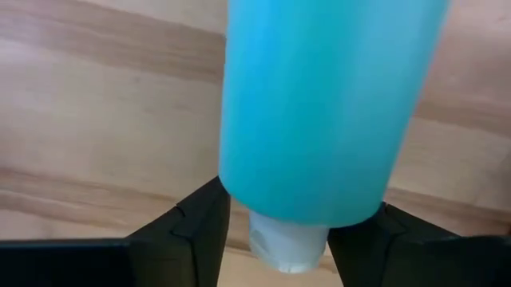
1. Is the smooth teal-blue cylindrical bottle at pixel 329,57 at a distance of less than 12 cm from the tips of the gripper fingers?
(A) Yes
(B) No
(A)
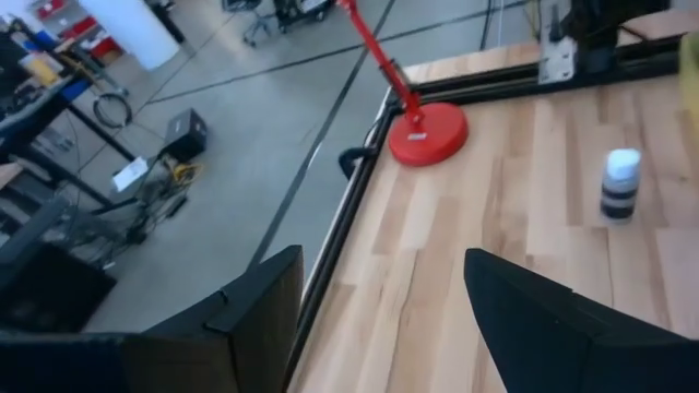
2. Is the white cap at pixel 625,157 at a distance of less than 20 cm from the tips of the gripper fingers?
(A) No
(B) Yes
(A)
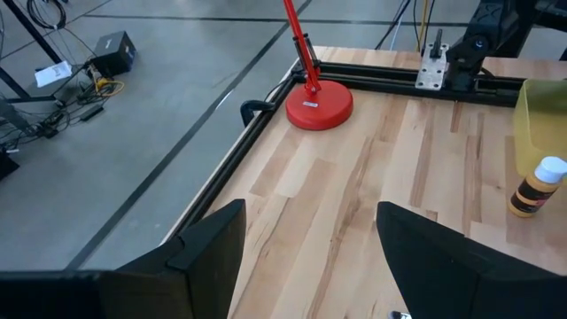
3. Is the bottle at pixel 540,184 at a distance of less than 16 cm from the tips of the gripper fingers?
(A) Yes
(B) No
(B)
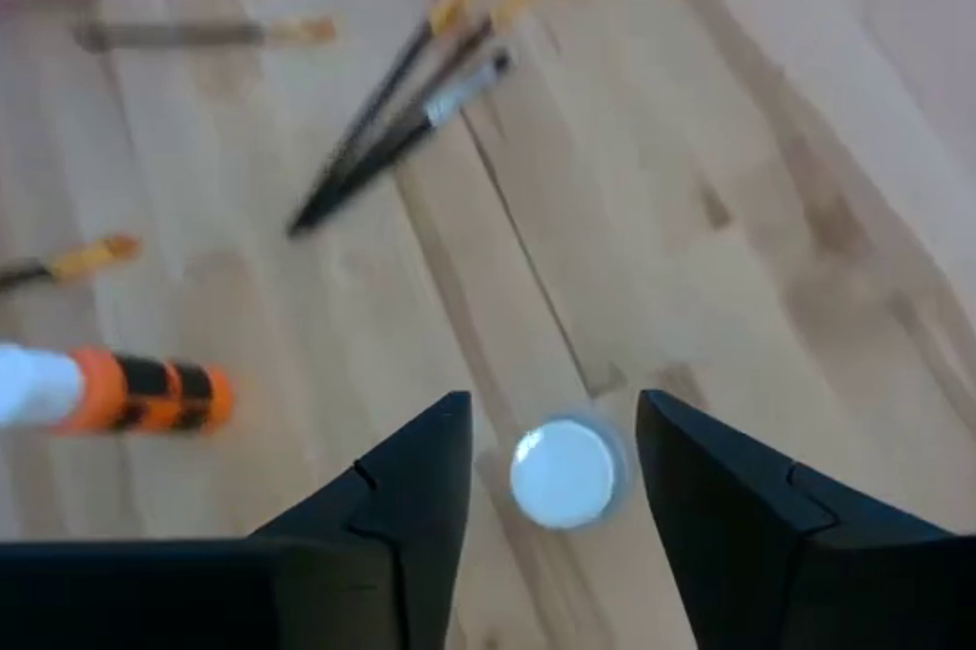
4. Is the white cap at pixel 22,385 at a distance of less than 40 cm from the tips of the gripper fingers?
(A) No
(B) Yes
(B)
